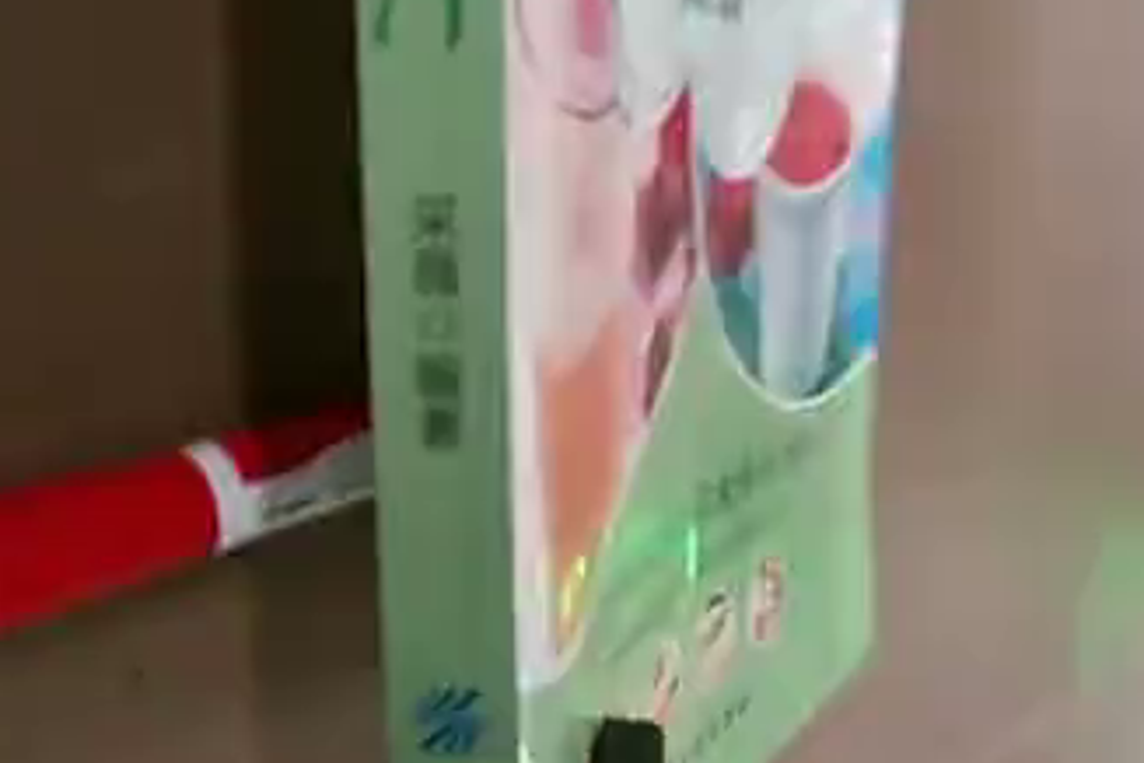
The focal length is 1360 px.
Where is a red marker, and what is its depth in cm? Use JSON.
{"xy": [33, 551], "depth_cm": 16.8}
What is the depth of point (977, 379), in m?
0.351
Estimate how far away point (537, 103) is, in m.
0.114
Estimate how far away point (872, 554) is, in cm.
33.6
